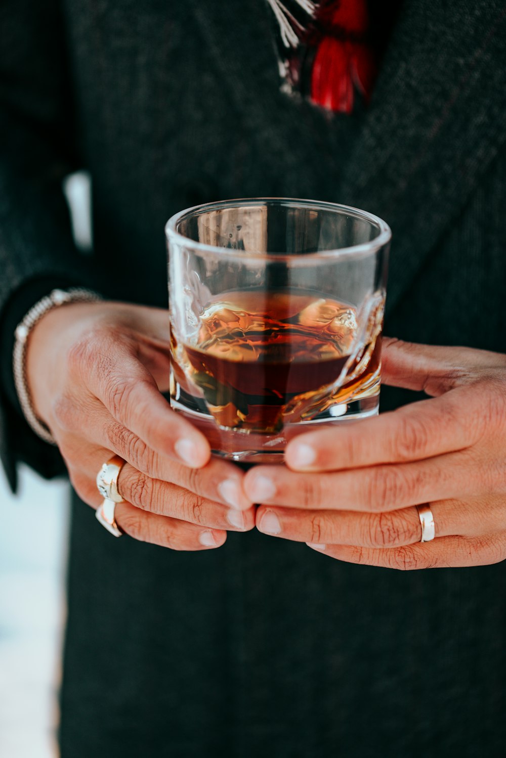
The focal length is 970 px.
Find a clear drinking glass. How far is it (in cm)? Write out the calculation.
Position in the image: (275, 320)
Opposite edges: (250, 459), (295, 200)
Size in the image = sqrt((295 - 250)^2 + (459 - 200)^2) = 263 px
Real size ≈ 8.5 cm
Distance from the camera = focal length * real size / size in the image = 970 * 8.5 / 263 = 31.3 cm
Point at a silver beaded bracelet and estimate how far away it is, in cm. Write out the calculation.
Position in the image: (23, 343)
Opposite edges: (26, 419), (56, 290)
Size in the image = sqrt((56 - 26)^2 + (419 - 290)^2) = 132 px
Real size ≈ 5.9 cm
Distance from the camera = focal length * real size / size in the image = 970 * 5.9 / 132 = 43.4 cm
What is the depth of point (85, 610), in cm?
55.3
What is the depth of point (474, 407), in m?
0.315
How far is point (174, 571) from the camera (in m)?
0.519
